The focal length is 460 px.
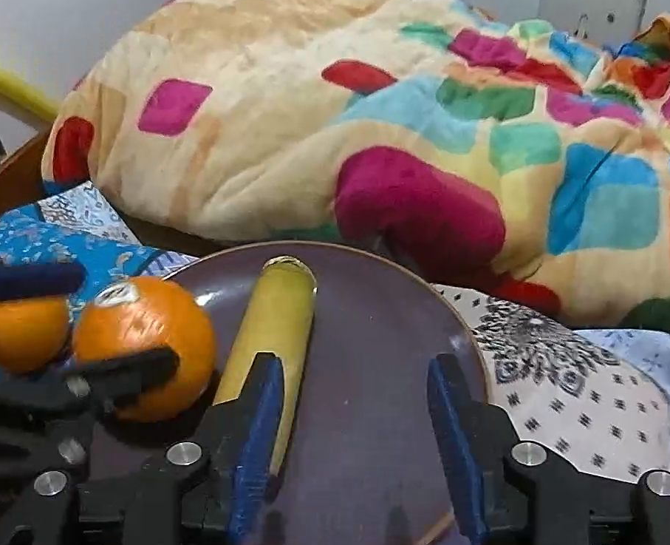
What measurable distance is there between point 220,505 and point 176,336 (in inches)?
4.97

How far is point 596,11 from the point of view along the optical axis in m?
1.131

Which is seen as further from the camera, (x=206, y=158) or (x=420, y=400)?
(x=206, y=158)

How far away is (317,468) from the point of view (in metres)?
0.186

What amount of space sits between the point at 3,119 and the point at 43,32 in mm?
302

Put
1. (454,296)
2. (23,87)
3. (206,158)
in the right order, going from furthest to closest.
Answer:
(23,87) → (206,158) → (454,296)

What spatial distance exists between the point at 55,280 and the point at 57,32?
1.430m

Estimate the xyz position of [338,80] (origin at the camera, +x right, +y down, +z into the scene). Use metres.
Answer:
(0.003, -0.229, 0.513)

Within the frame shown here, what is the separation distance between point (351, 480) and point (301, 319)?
0.263ft

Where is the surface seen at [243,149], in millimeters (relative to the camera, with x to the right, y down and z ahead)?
(-97, -128, 462)

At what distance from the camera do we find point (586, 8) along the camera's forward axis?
3.764 ft

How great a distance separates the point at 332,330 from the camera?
0.239 metres

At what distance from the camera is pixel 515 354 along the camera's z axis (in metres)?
0.221

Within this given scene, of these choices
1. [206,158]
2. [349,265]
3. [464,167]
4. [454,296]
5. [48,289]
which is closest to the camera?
[48,289]

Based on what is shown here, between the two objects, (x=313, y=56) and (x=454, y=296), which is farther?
(x=313, y=56)

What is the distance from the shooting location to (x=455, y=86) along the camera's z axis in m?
0.540

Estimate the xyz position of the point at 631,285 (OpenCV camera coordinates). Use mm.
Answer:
(268, 14, 351)

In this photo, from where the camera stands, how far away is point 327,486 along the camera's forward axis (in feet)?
0.586

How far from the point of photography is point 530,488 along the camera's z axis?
0.215 ft

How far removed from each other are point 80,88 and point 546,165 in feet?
2.201

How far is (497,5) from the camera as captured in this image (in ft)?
5.149

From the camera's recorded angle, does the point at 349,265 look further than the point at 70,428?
Yes

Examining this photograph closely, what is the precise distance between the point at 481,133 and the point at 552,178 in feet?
0.328
